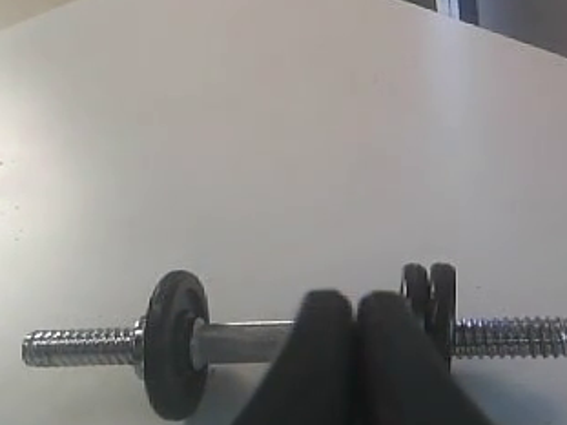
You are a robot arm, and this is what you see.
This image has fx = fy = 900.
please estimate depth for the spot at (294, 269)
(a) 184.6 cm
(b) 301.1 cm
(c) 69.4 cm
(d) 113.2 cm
c
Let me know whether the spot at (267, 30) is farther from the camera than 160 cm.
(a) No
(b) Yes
a
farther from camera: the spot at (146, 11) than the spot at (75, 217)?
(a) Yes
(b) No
a
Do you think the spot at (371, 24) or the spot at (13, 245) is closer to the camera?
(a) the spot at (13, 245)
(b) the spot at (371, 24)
a
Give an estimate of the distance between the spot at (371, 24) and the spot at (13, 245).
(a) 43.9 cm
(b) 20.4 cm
a
